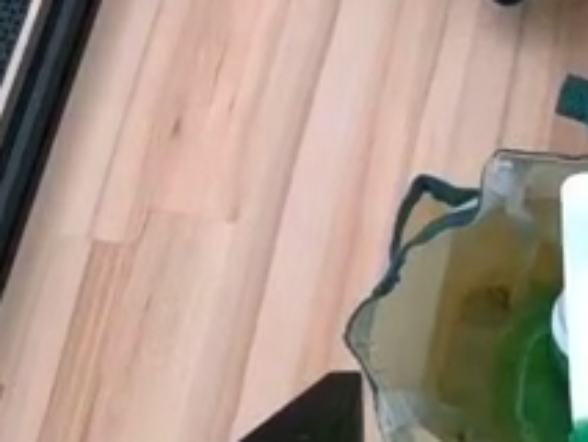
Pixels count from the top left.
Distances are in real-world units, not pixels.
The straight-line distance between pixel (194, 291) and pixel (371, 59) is 141 mm.
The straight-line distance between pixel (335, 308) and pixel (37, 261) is 152 mm.
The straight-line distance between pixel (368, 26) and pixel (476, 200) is 218 mm.
